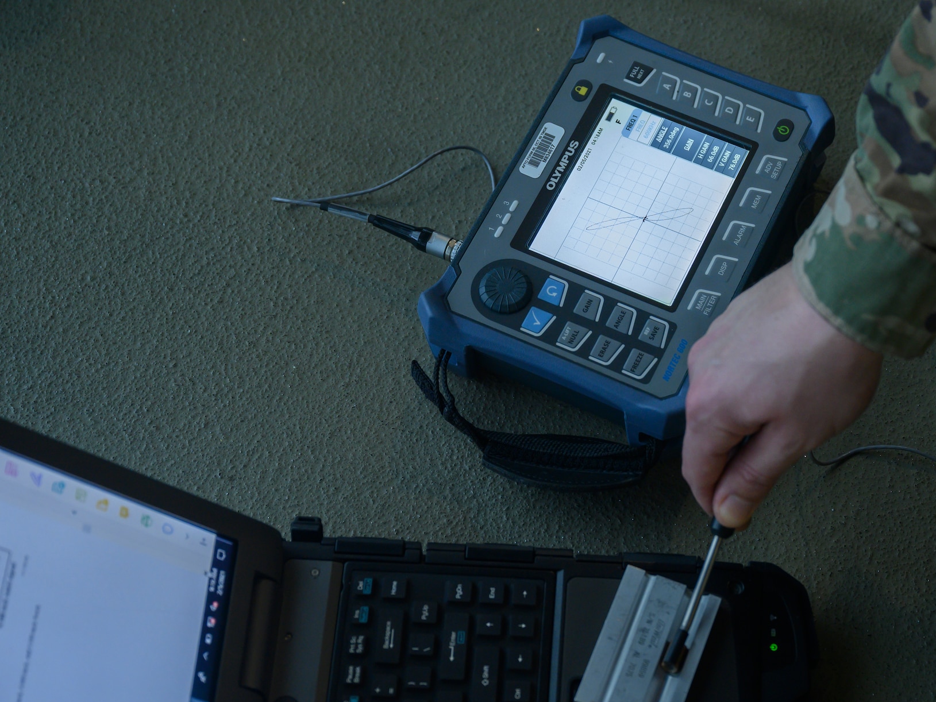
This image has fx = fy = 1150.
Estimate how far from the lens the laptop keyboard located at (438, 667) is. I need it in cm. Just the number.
62.1
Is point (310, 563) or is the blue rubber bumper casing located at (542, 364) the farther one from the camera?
blue rubber bumper casing located at (542, 364)
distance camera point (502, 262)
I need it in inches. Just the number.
29.9
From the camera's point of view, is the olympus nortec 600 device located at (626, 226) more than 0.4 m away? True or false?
true
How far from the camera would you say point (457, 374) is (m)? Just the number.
0.798
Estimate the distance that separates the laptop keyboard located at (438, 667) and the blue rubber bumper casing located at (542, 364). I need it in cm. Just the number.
20.8
